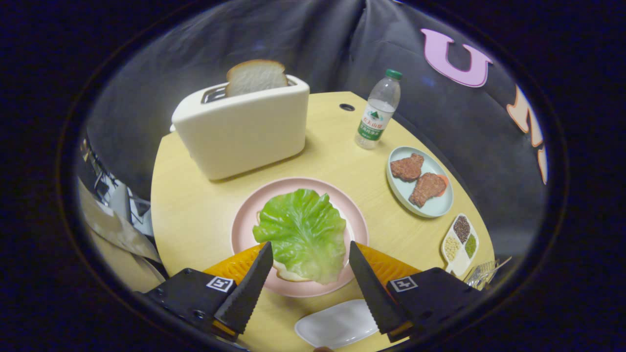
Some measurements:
Of the point at (325, 91) and the point at (412, 143), the one sitting further away is the point at (325, 91).
The estimated depth of the point at (354, 232) from the camera is 234 mm.
From the camera, the point at (432, 132) is more distant than the point at (391, 99) by 221 mm.
In camera coordinates, the point at (215, 114) has a depth of 162 mm.
